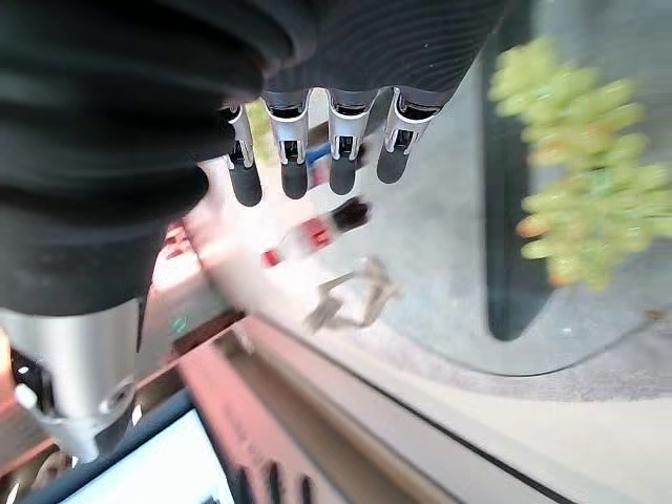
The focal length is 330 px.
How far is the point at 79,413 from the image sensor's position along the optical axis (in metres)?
0.070

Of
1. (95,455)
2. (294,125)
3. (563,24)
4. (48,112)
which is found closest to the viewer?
(48,112)

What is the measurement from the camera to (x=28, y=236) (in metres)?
0.043

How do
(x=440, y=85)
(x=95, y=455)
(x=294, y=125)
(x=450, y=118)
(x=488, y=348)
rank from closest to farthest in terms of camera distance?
(x=440, y=85) → (x=294, y=125) → (x=95, y=455) → (x=450, y=118) → (x=488, y=348)

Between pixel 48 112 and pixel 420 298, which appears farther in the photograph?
pixel 420 298

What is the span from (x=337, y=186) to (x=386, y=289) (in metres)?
0.480

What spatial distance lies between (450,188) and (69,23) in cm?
51.1

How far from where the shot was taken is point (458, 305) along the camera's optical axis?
57.3cm

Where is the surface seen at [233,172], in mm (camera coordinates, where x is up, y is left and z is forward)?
(52, 47, 182)

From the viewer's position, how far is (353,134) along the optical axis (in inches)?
5.74

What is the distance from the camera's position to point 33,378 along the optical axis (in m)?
0.062

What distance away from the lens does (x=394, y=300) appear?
0.691 metres

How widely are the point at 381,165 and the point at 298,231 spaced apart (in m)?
0.377

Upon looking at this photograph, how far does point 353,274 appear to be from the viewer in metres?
0.666

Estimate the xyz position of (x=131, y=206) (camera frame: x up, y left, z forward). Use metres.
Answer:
(0.009, 0.026, 0.046)

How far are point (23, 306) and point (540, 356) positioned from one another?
60.1cm

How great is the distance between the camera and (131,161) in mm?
42

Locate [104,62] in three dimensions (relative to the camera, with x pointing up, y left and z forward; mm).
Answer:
(22, 23, 36)

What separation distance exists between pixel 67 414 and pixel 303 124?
0.401 ft

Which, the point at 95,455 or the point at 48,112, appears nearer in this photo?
the point at 48,112

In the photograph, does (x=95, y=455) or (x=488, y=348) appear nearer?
(x=95, y=455)

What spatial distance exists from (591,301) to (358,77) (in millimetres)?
470

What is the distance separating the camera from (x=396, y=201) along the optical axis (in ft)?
1.893
